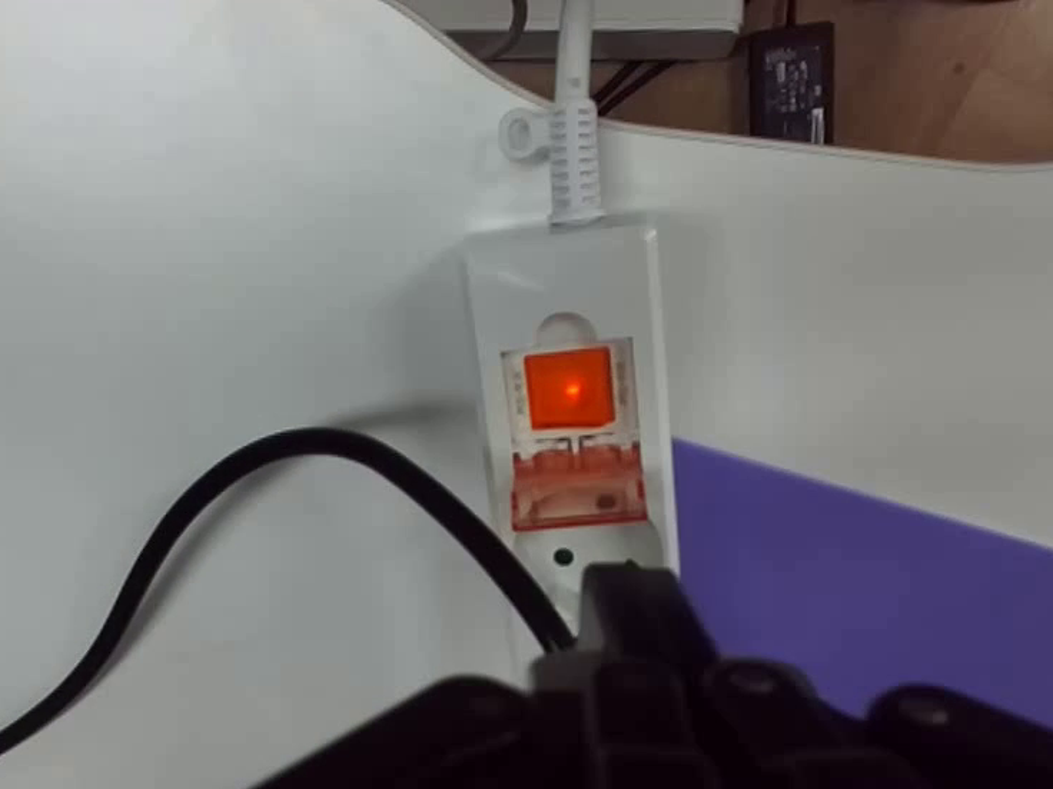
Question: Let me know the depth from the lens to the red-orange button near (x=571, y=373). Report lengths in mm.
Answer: 261

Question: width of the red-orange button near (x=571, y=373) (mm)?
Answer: 21

